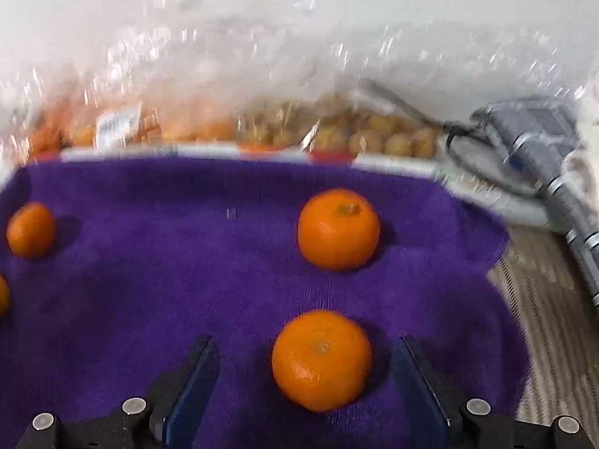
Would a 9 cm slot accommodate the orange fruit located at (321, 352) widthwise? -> yes
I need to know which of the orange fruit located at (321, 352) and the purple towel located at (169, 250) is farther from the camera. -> the purple towel
